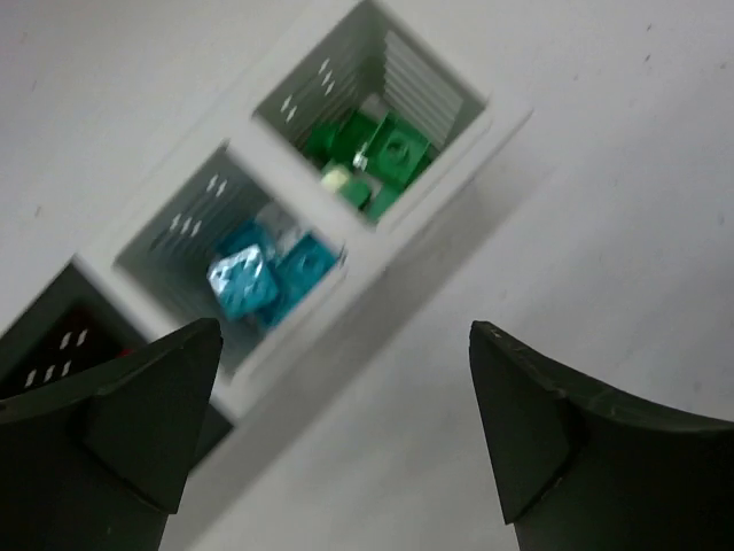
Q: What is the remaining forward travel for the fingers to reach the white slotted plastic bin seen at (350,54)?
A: About 0.152 meters.
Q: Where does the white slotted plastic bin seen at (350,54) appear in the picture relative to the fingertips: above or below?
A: Above.
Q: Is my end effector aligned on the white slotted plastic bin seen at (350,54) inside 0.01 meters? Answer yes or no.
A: No
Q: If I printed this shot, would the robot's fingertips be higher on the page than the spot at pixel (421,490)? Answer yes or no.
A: Yes.
